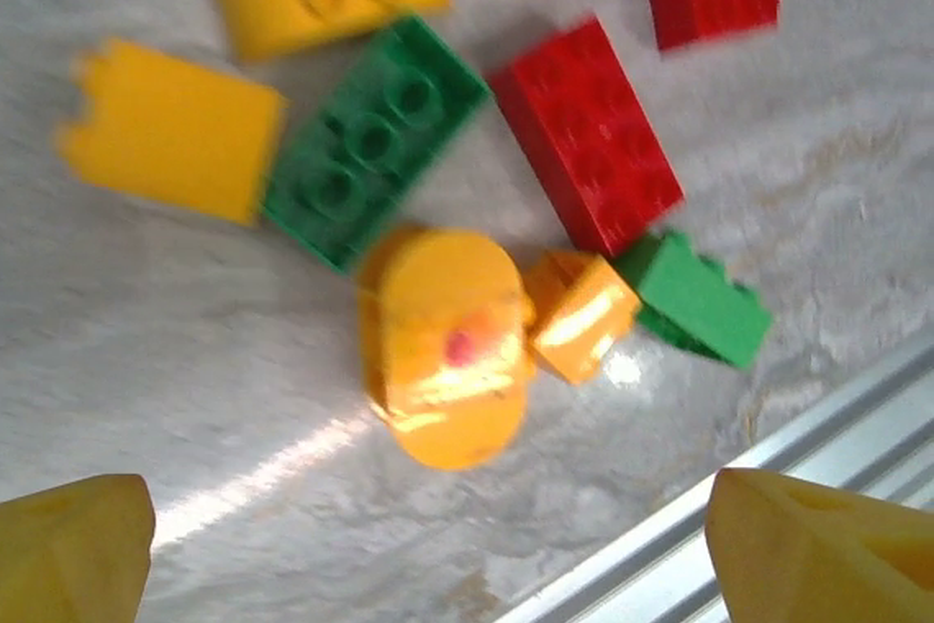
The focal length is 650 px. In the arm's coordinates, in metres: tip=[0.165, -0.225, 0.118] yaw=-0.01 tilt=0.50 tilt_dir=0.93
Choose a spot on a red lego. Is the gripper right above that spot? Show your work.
Red lego: pixel (567, 102)
Going straight down, the gripper lands at: (322, 373)
Gap right in the image ≈ 0.067 m
Gap up in the image ≈ 0.078 m
Image right, in the arm's axes = (cos(yaw), sin(yaw)) = (cos(-0.01), sin(-0.01)) = (1.000, -0.010)
Image up, in the arm's axes = (-sin(yaw), cos(yaw)) = (0.010, 1.000)
Move = gap right × image right + gap up × image up = 0.067 × (1.000, -0.010) + 0.078 × (0.010, 1.000) = (0.068, 0.077) m
Target = tip + move = (0.165, -0.225) + (0.068, 0.077) = (0.233, -0.148) m
Length of the move = √(0.068² + 0.077²) = 0.103 m
Lined up (within 0.02 m)? 0.103 ≥ 0.02, so no
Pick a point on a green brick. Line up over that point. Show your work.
Green brick: pixel (353, 163)
Going straight down, the gripper lands at: (322, 373)
Gap right in the image ≈ 0.006 m
Gap up in the image ≈ 0.059 m
Image right, in the arm's axes = (cos(yaw), sin(yaw)) = (cos(-0.01), sin(-0.01)) = (1.000, -0.010)
Image up, in the arm's axes = (-sin(yaw), cos(yaw)) = (0.010, 1.000)
Move = gap right × image right + gap up × image up = 0.006 × (1.000, -0.010) + 0.059 × (0.010, 1.000) = (0.007, 0.059) m
Target = tip + move = (0.165, -0.225) + (0.007, 0.059) = (0.172, -0.166) m
Length of the move = √(0.007² + 0.059²) = 0.059 m
Lined up before moving (within 0.02 m)? 0.059 ≥ 0.02, so no
